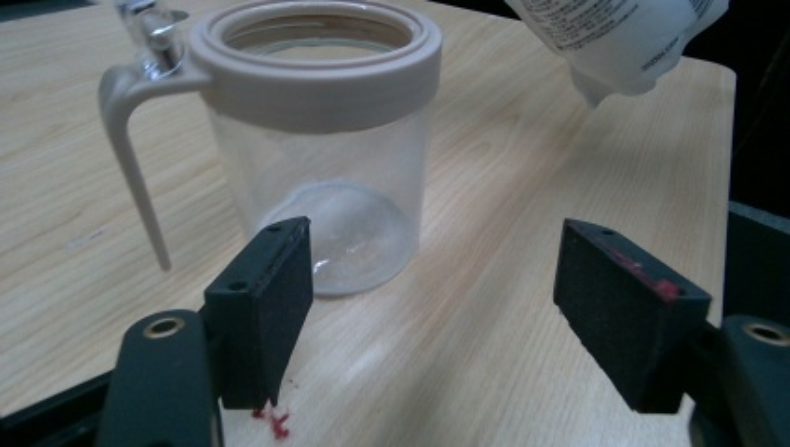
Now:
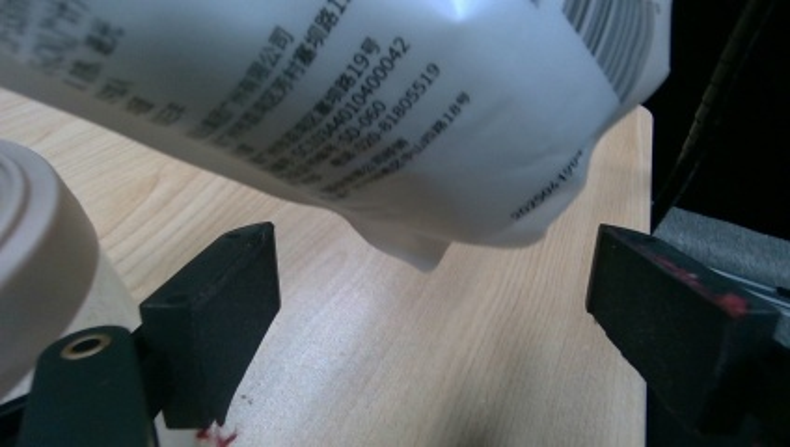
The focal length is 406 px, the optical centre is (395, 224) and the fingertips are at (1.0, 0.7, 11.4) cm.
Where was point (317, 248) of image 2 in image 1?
[471, 137]
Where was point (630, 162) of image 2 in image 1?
[717, 82]
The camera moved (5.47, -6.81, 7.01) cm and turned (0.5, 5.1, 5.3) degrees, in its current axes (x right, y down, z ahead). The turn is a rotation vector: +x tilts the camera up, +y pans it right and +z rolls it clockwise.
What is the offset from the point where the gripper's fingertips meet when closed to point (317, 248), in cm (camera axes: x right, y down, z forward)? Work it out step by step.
Match in image 1: (471, 137)
Lens distortion: small
With the camera's turn undone = (471, 137) rotated by (-0.5, -5.1, -5.3) degrees = (426, 137)
Shift in y = 137 - 248 = -111 px
Pixels from centre = 137 - 224 = -87 px
Depth = (focal length * move down - pixels from centre * move ahead) / shift = (406 * (-6.81) - (-87) * 7.01) / (-111) = (-2764.86 - (-609.87)) / (-111) = -2154.99 / (-111) = 19.4 cm
Right of the camera = (x - centre x) * depth / focal length = (317 - 395) * 19.4 / 406 = -3.7 cm
Down from the camera = (y - centre y) * depth / focal length = (248 - 224) * 19.4 / 406 = 1.1 cm
Offset = (right, down, depth) - fingertips = (-3.7, 1.1, 19.4) - (1.0, 0.7, 11.4) = (-4.7, 0.4, 8.0) cm
Between the fingers? no
